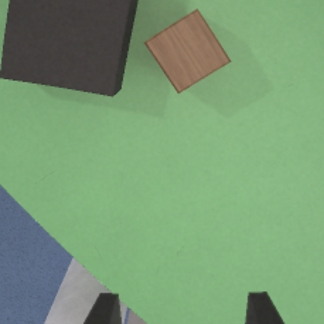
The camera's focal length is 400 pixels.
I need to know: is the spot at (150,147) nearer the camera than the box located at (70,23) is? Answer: no
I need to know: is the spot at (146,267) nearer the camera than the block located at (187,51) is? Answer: no
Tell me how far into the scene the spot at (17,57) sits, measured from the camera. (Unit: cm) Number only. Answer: 23.5
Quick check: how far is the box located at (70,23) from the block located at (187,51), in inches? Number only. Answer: 2.9
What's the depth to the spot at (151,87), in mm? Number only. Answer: 272
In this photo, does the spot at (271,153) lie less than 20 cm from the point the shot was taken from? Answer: no
